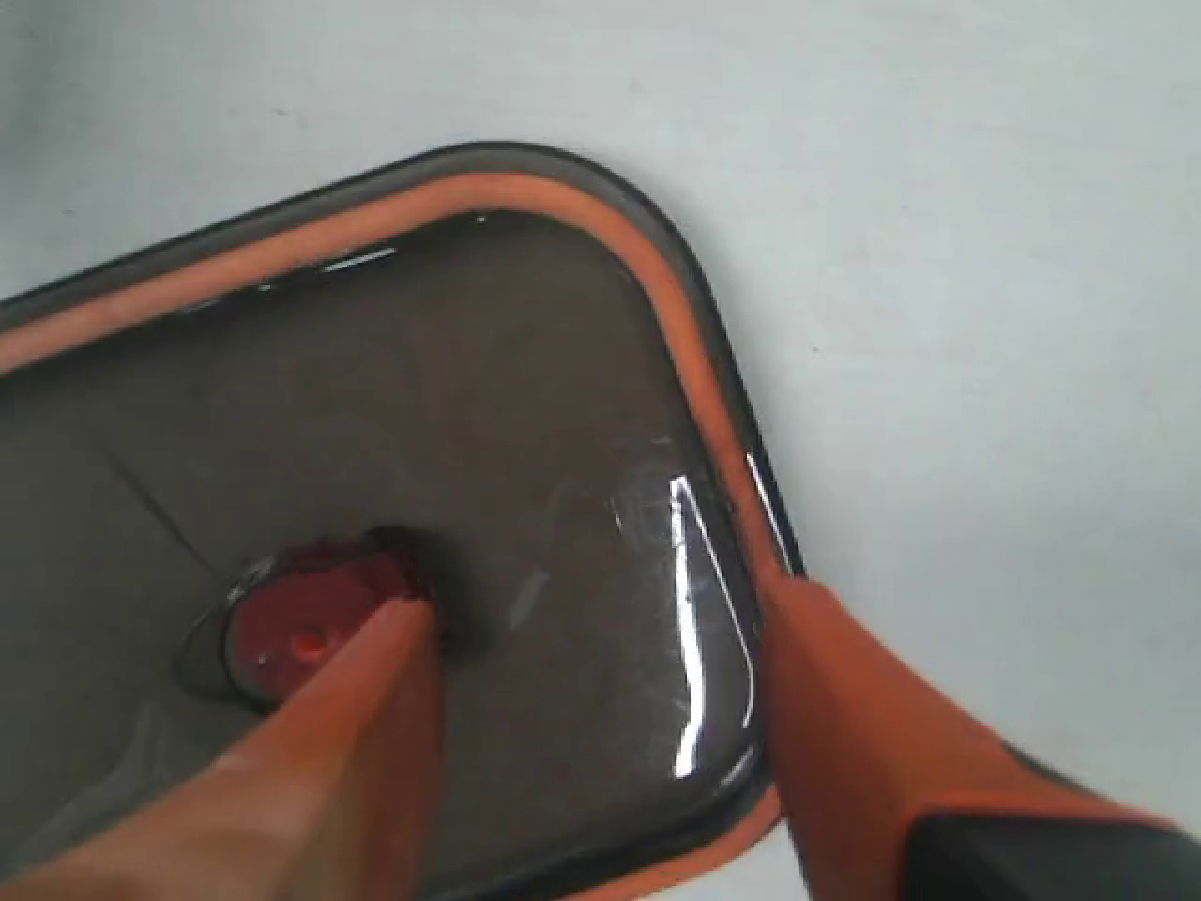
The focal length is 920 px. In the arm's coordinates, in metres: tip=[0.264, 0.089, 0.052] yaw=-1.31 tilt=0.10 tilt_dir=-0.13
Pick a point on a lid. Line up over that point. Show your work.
Lid: pixel (509, 374)
Spot straight below the gripper: (589, 497)
Gap right in the image ≈ -0.016 m
Gap up in the image ≈ 0.025 m
Image right, in the arm's axes = (cos(yaw), sin(yaw)) = (cos(-1.31), sin(-1.31)) = (0.258, -0.966)
Image up, in the arm's axes = (-sin(yaw), cos(yaw)) = (0.966, 0.258)
Move = gap right * image right + gap up * image up = -0.016 * (0.258, -0.966) + 0.025 * (0.966, 0.258) = (0.020, 0.022) m
Target = tip + move = (0.264, 0.089) + (0.020, 0.022) = (0.284, 0.111) m
Distance to move = sqrt(0.020^2 + 0.022^2) = 0.030 m
Lined up to begin with (within 0.02 m)? 0.030 >= 0.02, so no
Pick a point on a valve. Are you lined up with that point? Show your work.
Valve: pixel (299, 629)
Spot straight below the gripper: (589, 497)
Gap right in the image ≈ -0.054 m
Gap up in the image ≈ -0.021 m
Image right, in the arm's axes = (cos(yaw), sin(yaw)) = (cos(-1.31), sin(-1.31)) = (0.258, -0.966)
Image up, in the arm's axes = (-sin(yaw), cos(yaw)) = (0.966, 0.258)
Move = gap right * image right + gap up * image up = -0.054 * (0.258, -0.966) + (-0.021) * (0.966, 0.258) = (-0.034, 0.047) m
Target = tip + move = (0.264, 0.089) + (-0.034, 0.047) = (0.230, 0.136) m
Distance to move = sqrt((-0.034)^2 + 0.047^2) = 0.058 m
Lined up (within 0.02 m)? 0.058 >= 0.02, so no
